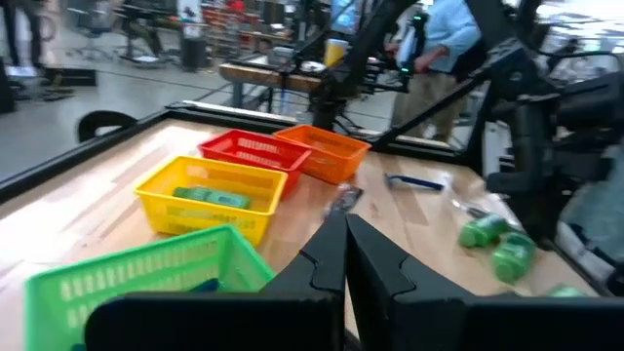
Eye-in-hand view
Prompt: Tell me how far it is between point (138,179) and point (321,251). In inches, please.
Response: Just about 21.0in.

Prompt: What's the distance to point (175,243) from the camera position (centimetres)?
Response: Close to 30.3cm.

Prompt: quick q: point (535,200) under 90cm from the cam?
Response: yes

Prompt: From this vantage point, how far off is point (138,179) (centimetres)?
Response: It's 52.1cm away.

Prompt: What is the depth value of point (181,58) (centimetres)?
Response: 414.5cm from the camera.

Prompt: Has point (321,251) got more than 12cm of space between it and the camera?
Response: no

